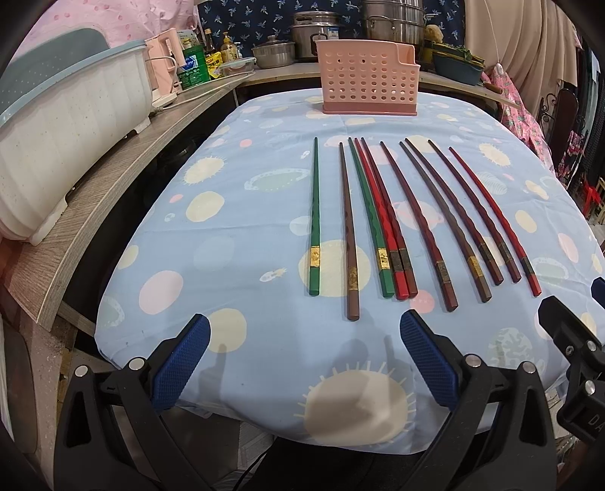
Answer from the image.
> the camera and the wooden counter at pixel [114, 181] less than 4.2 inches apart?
nope
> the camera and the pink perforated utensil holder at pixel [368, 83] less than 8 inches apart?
nope
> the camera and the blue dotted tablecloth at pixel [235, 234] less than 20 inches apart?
yep
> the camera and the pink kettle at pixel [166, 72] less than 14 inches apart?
nope
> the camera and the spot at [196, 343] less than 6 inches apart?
yep
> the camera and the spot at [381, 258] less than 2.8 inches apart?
nope
